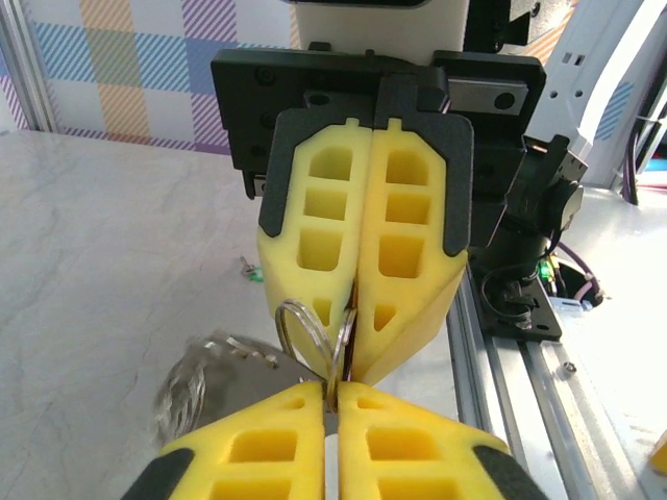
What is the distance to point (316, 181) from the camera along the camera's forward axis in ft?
0.334

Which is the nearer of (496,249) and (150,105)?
(496,249)

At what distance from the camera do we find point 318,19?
0.398ft

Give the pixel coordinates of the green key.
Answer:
(250, 274)

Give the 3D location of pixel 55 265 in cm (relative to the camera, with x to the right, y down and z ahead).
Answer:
(-26.9, 1.4, 40.0)

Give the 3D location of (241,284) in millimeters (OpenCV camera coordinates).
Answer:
(-84, 32, 397)

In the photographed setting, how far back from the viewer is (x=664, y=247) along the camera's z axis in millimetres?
527

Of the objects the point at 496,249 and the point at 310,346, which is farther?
the point at 496,249

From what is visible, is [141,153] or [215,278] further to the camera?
[141,153]

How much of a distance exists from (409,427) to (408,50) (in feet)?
0.351

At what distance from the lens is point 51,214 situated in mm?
479

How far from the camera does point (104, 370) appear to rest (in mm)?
302

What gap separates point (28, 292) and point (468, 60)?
0.407 metres

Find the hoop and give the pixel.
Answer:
(331,371)

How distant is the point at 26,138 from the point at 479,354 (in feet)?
2.504

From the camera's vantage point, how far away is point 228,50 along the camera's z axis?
0.408 feet

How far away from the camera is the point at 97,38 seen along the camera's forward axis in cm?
68.2

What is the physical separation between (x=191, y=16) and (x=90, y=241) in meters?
0.415

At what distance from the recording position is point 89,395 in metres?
0.283
